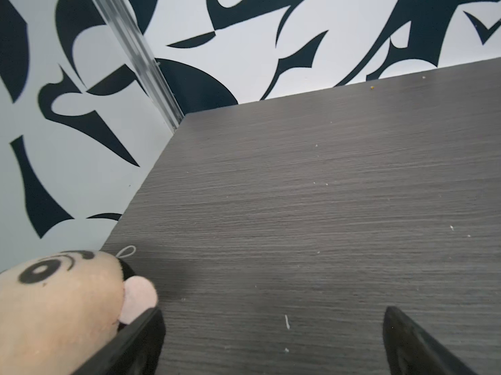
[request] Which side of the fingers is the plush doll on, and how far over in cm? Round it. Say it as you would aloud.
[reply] fourteen centimetres left
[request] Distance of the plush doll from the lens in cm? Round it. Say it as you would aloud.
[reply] fourteen centimetres
